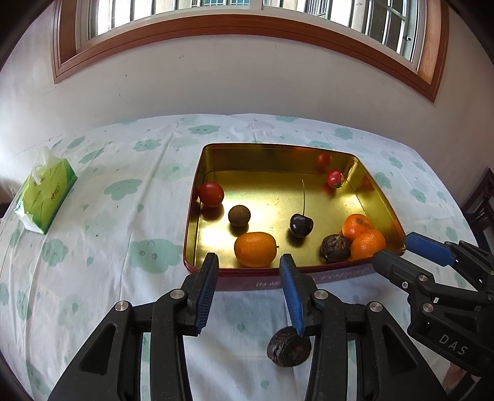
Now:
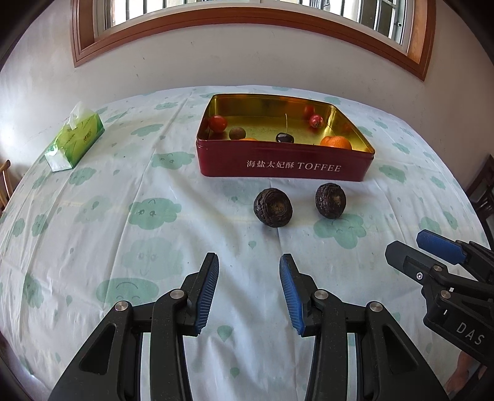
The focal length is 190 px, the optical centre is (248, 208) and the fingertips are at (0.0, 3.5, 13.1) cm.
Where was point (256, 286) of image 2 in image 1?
out of view
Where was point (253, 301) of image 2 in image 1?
out of view
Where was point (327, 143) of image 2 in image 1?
[357, 237]
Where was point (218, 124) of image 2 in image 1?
[211, 196]
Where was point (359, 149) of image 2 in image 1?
[384, 224]
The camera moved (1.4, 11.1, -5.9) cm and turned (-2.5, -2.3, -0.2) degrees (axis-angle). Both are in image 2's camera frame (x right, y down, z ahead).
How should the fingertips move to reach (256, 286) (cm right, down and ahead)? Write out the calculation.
Match in image 1: out of view, so can't triangulate
Estimated depth ≈ 15.0 cm
Right of the camera ≈ 0.6 cm
Down from the camera ≈ 6.5 cm
From the fingertips = (right, down, depth) - fingertips = (0.6, 6.5, 15.0) - (0.0, 3.5, 13.1) = (0.6, 3.0, 1.9) cm
Would the fingertips close on that exact spot? no
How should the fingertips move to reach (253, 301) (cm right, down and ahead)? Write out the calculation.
Match in image 1: out of view, so can't triangulate
Estimated depth ≈ 14.2 cm
Right of the camera ≈ 0.4 cm
Down from the camera ≈ 7.6 cm
From the fingertips = (right, down, depth) - fingertips = (0.4, 7.6, 14.2) - (0.0, 3.5, 13.1) = (0.4, 4.1, 1.1) cm
Would the fingertips close on that exact spot? no
